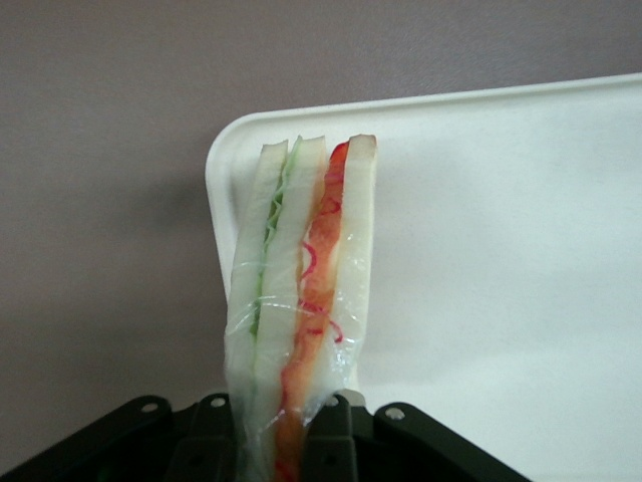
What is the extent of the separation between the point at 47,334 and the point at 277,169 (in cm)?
22.3

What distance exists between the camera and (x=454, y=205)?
214 millimetres

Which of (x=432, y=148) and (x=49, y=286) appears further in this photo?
(x=49, y=286)

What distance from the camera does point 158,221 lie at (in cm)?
23.8

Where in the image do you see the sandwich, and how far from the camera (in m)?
(300, 291), 0.121 m

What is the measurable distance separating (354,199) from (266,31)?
120mm

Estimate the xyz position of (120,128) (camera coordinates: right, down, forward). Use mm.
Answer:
(-118, -68, 224)

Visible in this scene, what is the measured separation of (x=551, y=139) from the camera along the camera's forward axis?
0.201 meters

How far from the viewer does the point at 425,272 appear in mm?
226

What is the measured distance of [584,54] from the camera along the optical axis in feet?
0.631

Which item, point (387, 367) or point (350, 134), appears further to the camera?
point (387, 367)

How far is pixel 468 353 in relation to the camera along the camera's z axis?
0.783 feet

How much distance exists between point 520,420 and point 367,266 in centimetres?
19.4

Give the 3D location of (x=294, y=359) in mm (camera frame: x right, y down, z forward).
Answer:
(-8, 32, 110)

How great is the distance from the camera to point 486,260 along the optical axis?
221mm

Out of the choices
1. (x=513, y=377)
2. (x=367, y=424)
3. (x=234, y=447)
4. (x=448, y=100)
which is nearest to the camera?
(x=234, y=447)

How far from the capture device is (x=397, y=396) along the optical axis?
0.251m

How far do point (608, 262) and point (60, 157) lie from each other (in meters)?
0.323
